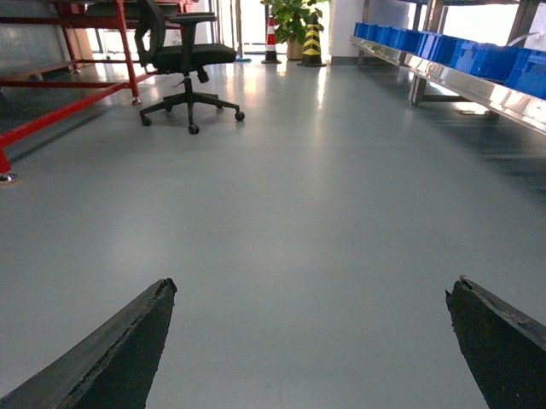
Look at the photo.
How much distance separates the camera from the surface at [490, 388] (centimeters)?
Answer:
8.3
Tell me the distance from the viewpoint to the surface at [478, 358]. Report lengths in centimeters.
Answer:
8.7
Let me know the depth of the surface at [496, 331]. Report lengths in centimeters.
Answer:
7.9
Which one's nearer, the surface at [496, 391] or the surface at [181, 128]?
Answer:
surface at [496, 391]
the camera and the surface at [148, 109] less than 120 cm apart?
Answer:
no
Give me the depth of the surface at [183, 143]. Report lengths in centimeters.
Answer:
188.8
